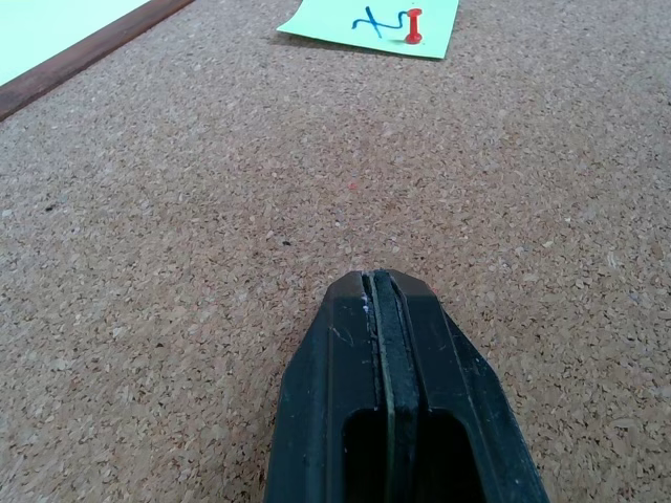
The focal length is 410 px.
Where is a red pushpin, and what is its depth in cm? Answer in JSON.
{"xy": [413, 37], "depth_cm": 18.1}
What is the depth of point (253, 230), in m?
0.120
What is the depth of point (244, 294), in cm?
10.7
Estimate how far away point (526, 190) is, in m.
0.126
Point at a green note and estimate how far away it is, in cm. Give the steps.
Position in the image: (325, 20)
Edges: (278, 29), (451, 29)
Span in pixels = 451 - 278 = 173 px
Physical span ~ 7.9 cm
Depth = focal length * physical span / span in pixels = 410 * 7.9 / 173 = 18.7 cm
